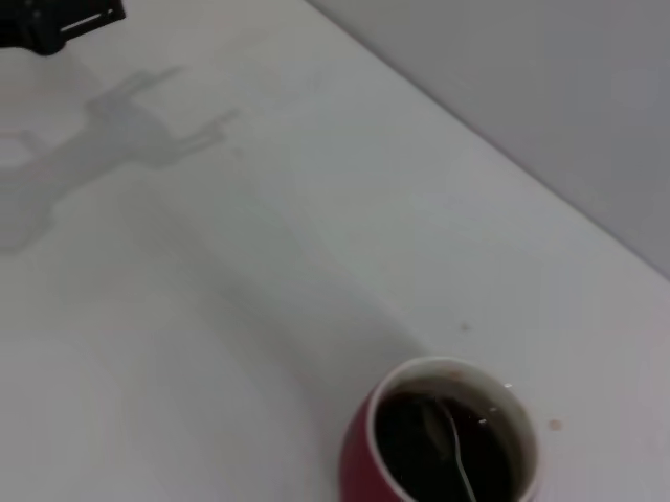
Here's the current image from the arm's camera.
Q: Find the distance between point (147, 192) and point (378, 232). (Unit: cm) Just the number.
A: 16.5
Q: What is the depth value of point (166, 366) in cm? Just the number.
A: 37.4
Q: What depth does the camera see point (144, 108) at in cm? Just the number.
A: 49.5
